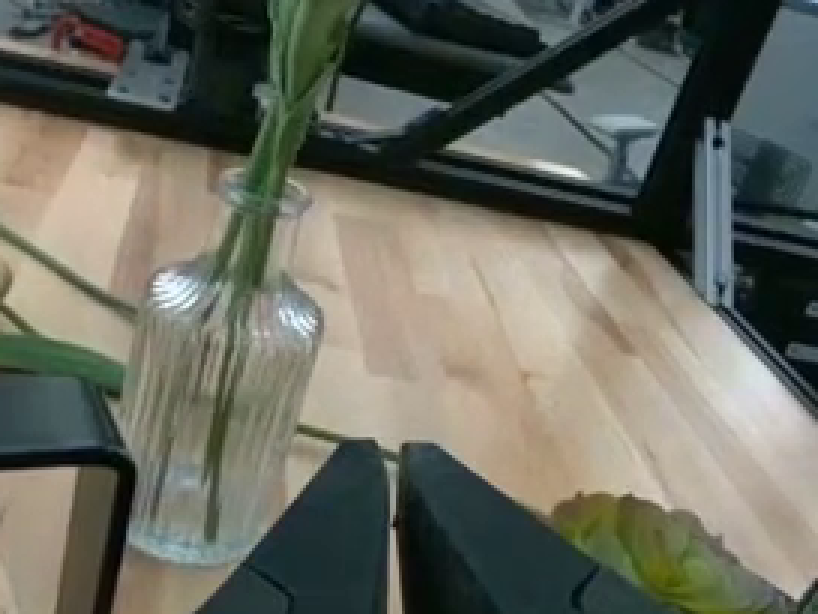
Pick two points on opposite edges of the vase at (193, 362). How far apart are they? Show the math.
Physical size ~ 6.1 cm
Edge pixels: (133, 347), (305, 390)
Size in the image = sqrt((305 - 133)**2 + (390 - 347)**2) = 177 px
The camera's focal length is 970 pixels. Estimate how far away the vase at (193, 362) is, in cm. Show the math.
Depth = focal length * physical size / size in the image = 970 * 6.1 / 177 = 33.4 cm
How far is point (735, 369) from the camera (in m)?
0.648
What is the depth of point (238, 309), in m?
0.310
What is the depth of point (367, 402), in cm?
47.6
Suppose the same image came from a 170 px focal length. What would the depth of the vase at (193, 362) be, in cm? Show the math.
Depth = focal length * physical size / size in the image = 170 * 6.1 / 177 = 5.9 cm
